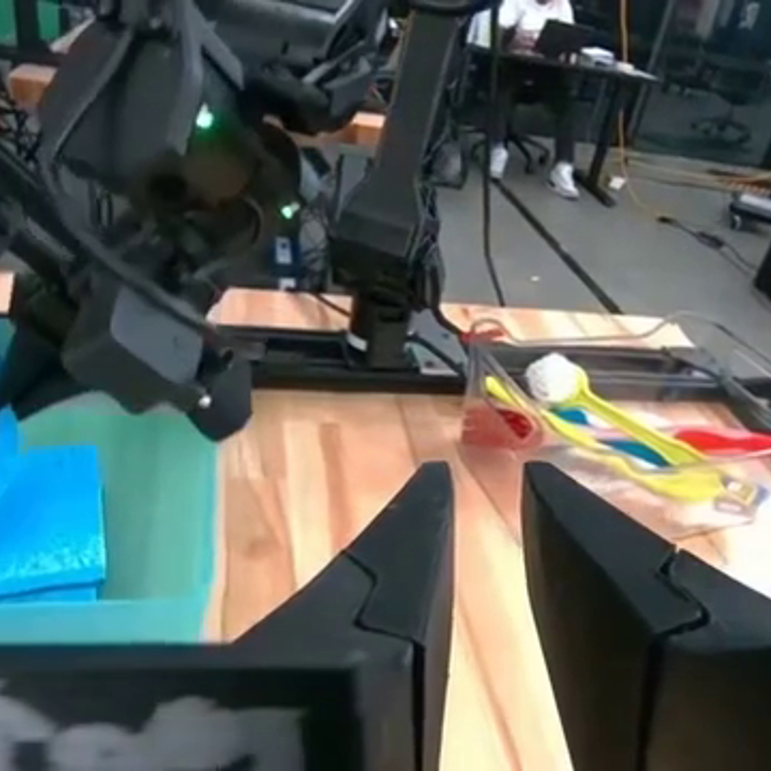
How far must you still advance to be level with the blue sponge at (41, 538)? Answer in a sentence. In the pointing direction, the distance still to close between the jaws and the blue sponge at (41, 538) is 21.6 cm.
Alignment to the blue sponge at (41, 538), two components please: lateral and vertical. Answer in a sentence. In the plane perpendicular to the gripper's axis, the tool must move to align with the blue sponge at (41, 538) by 21.8 cm to the left and 15.1 cm down.
